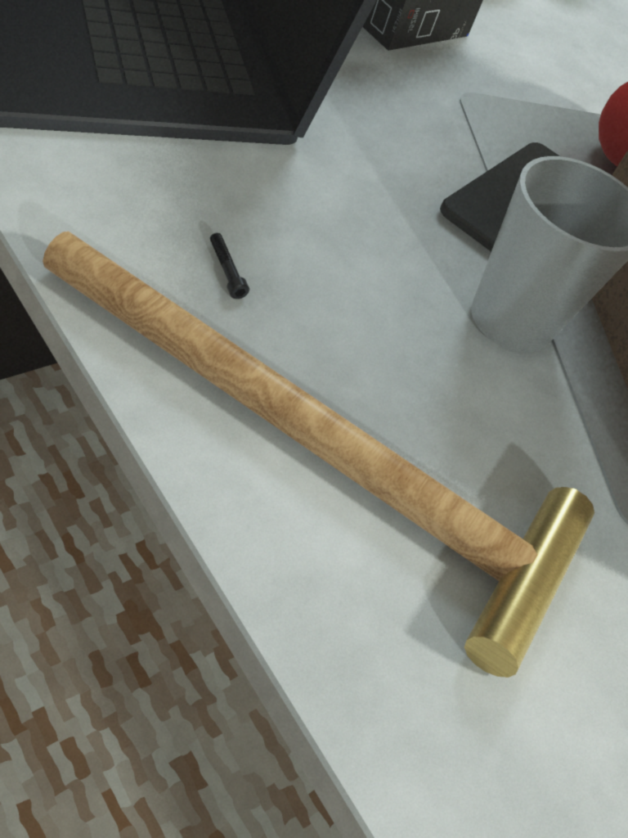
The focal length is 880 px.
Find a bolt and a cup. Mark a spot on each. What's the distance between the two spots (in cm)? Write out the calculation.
Bolt: pixel (229, 268), depth ≈ 52.8 cm
Cup: pixel (548, 259), depth ≈ 49.4 cm
Offset in the image plane ≈ 18.2 cm
Depth offset = 52.8 − 49.4 = 3.4 cm
Straight-line distance = √(offset in the image plane² + depth offset²) = √(18.2² + 3.4²) = 18.5 cm
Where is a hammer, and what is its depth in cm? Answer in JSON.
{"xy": [357, 458], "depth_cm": 45.0}
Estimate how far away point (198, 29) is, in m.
0.673
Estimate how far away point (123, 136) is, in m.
0.593
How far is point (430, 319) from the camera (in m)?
0.562
